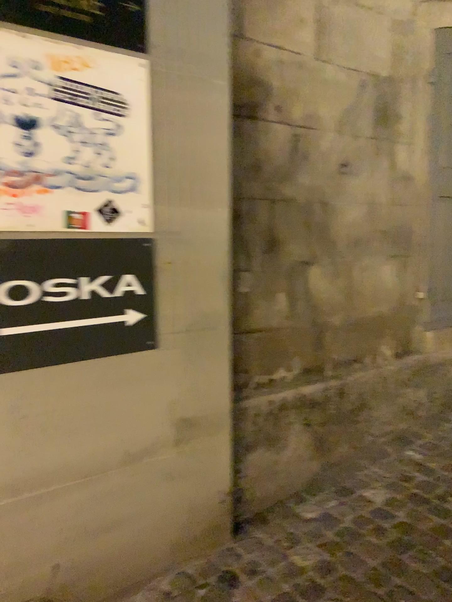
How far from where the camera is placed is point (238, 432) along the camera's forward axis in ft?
7.21

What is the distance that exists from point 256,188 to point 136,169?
63 centimetres

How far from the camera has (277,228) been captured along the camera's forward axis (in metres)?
2.24

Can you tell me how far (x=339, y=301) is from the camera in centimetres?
251

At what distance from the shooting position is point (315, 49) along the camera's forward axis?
2250 millimetres

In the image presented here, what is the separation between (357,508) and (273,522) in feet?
1.27

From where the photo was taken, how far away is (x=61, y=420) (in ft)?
5.33

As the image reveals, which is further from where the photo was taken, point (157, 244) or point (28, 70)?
point (157, 244)

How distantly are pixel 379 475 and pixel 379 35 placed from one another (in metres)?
2.19

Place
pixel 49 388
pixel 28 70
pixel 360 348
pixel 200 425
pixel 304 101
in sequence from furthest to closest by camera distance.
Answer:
pixel 360 348
pixel 304 101
pixel 200 425
pixel 49 388
pixel 28 70

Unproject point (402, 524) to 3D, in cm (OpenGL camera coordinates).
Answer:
(75, -97, -211)

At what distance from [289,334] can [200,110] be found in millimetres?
1070

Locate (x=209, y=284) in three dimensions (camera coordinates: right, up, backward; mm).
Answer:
(-60, 38, -1944)

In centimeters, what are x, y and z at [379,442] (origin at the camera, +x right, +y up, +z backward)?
(84, -81, -273)

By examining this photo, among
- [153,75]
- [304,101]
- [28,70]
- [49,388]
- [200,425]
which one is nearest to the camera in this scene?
[28,70]

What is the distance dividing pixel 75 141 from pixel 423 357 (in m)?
2.34

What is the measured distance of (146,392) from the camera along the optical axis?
71.1 inches

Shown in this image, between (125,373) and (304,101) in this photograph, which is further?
(304,101)

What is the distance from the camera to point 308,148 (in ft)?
7.53

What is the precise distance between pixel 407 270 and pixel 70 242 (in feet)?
6.47

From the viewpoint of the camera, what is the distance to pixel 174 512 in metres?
1.93

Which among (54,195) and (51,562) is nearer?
(54,195)

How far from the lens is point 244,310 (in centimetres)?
217
